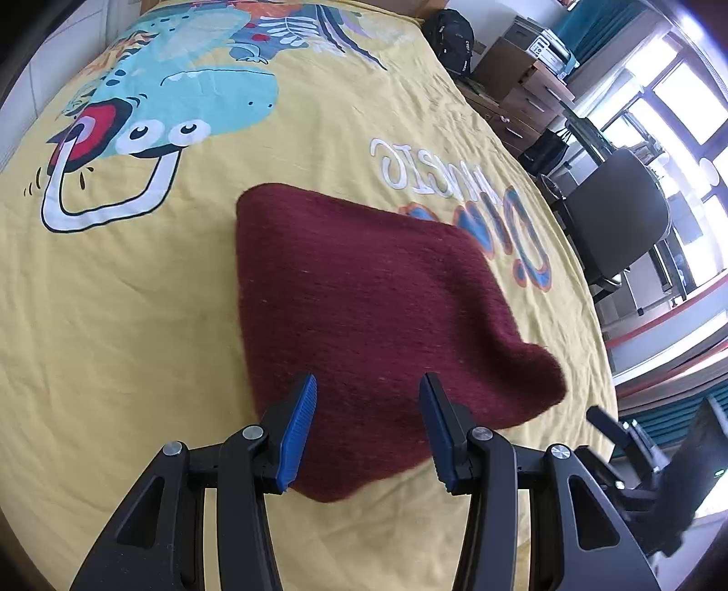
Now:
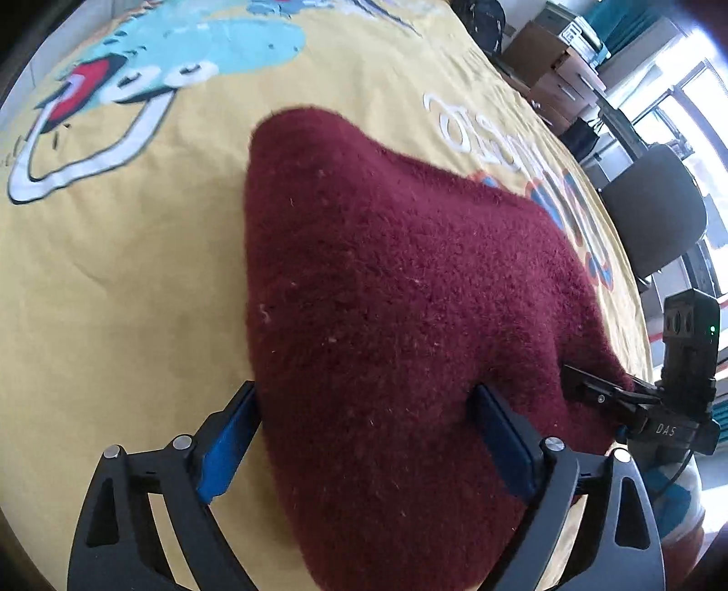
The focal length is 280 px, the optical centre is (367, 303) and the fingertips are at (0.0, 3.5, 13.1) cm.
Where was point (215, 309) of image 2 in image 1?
[224, 310]
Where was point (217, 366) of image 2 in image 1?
[226, 345]
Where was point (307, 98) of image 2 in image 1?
[276, 156]
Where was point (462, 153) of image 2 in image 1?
[397, 189]
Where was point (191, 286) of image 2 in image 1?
[206, 296]
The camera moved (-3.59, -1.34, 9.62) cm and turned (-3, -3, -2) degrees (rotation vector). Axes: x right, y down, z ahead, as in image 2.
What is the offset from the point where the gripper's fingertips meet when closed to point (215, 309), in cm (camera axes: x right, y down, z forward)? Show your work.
Same point in image 1: (224, 310)
Lens distortion: too large to triangulate
Estimated depth ~ 13.0 cm
Right of the camera ~ -7.8 cm
Down from the camera ~ 0.3 cm
Offset = (right, down, depth) - fingertips = (-7.8, 0.3, 13.0) - (0.0, 3.5, 13.1) = (-7.8, -3.2, -0.1) cm
Between the fingers? no
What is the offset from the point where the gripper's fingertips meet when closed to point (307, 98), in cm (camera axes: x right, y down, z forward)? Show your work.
Same point in image 1: (276, 156)
Lens distortion: too large to triangulate
Estimated depth ~ 20.8 cm
Right of the camera ~ -5.6 cm
Down from the camera ~ -19.5 cm
Offset = (right, down, depth) - fingertips = (-5.6, -19.5, 20.8) - (0.0, 3.5, 13.1) = (-5.6, -23.0, 7.7) cm
Between the fingers? no
